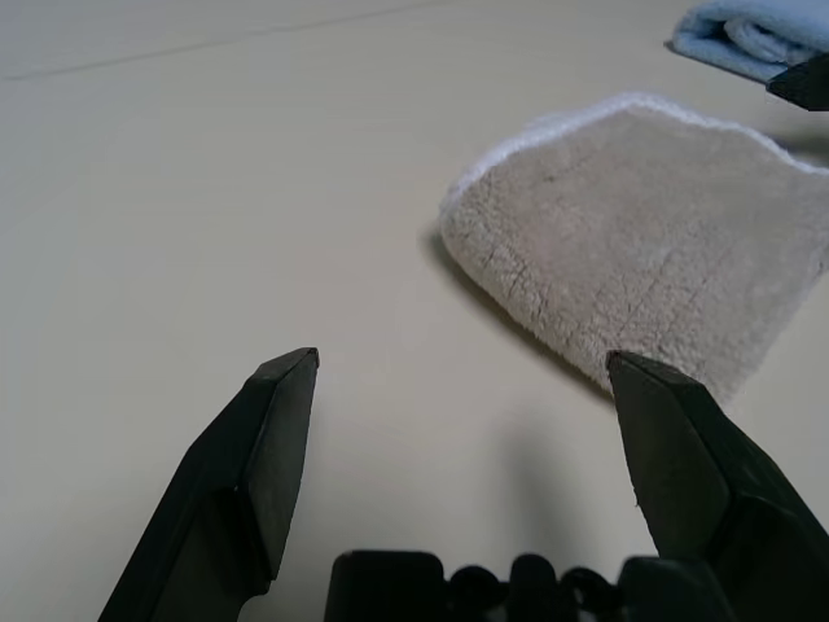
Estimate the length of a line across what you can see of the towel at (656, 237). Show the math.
True size ~ 12.7 cm
Edge pixels: (513, 139), (783, 325)
Apparent size = sqrt((783 - 513)**2 + (325 - 139)**2) = 328 px
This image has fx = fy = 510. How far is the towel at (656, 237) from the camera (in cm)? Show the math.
Distance from the camera = focal length * true size / apparent size = 510 * 12.7 / 328 = 19.7 cm
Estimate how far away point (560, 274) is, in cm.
19.1
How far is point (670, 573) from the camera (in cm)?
6.0
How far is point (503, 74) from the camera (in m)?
0.363
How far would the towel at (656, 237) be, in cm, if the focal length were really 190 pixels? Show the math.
Distance from the camera = focal length * true size / apparent size = 190 * 12.7 / 328 = 7.4 cm
